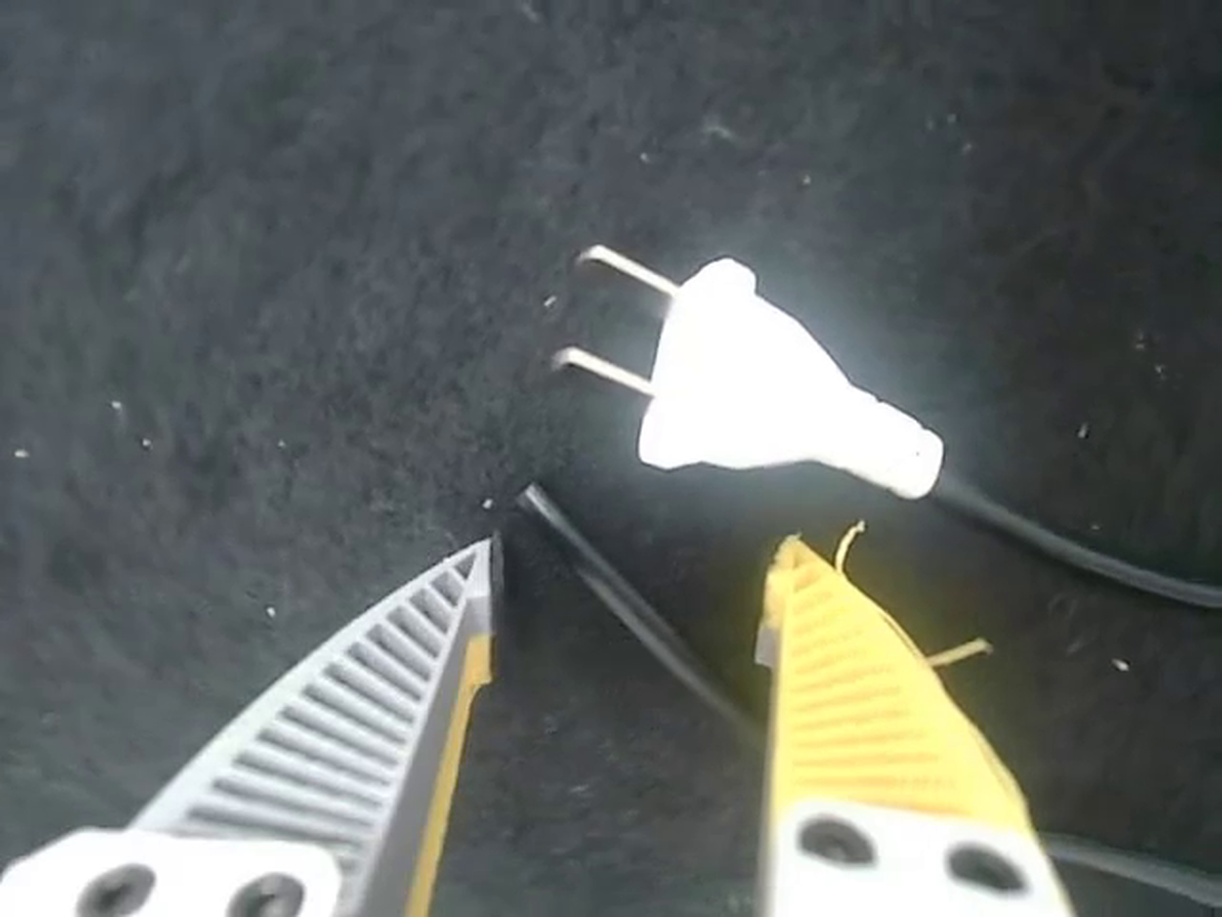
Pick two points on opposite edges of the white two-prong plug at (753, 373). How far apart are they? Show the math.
Physical size ≈ 2.2 cm
Edge pixels: (742, 468), (762, 298)
Size in pixels = √((762 − 742)² + (468 − 298)²) = 171 px
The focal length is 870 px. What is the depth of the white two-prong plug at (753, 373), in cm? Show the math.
Distance from the camera = focal length × physical size ÷ size in pixels = 870 × 2.2 ÷ 171 = 11.2 cm
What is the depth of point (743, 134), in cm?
10.3
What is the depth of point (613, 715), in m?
0.125
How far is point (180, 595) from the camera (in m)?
0.120
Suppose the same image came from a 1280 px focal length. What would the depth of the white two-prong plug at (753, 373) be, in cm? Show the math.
Distance from the camera = focal length × physical size ÷ size in pixels = 1280 × 2.2 ÷ 171 = 16.5 cm
